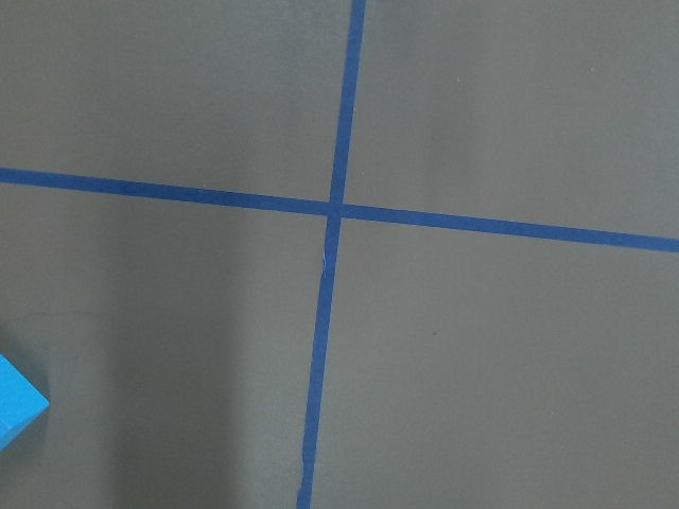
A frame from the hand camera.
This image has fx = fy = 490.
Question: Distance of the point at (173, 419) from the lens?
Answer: Roughly 0.353 meters

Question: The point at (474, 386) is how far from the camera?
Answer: Roughly 0.368 meters

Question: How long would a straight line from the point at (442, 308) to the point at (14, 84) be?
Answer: Roughly 0.340 meters

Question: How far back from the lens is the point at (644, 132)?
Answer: Roughly 0.368 meters

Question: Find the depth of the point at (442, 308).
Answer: Roughly 0.363 meters

